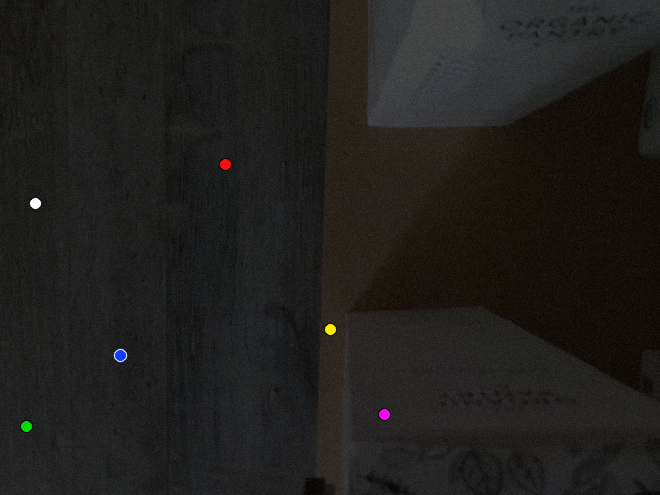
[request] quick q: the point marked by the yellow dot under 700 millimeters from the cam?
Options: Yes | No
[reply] Yes
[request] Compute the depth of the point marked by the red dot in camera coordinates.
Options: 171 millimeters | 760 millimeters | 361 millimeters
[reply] 361 millimeters
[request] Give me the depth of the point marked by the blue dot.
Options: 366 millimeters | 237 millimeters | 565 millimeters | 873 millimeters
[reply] 366 millimeters
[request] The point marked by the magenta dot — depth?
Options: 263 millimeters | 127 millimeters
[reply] 127 millimeters
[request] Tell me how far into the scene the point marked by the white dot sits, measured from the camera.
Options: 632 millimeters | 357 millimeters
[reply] 357 millimeters
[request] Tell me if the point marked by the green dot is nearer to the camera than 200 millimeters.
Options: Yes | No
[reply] No
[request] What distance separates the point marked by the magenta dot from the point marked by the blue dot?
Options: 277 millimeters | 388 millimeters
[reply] 277 millimeters
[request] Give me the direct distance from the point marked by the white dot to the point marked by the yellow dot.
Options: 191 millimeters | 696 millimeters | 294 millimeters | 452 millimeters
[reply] 191 millimeters
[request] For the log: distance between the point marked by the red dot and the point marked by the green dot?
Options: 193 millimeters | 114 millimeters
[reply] 193 millimeters
